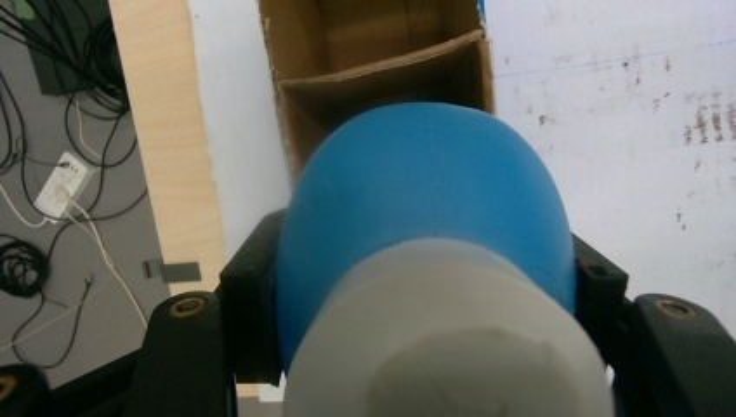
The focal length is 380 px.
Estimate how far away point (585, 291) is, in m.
0.090
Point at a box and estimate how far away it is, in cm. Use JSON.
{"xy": [367, 54], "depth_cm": 32.2}
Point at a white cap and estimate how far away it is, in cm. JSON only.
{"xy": [440, 339], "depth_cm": 5.6}
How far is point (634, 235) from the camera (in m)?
0.327
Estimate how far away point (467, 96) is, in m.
0.212
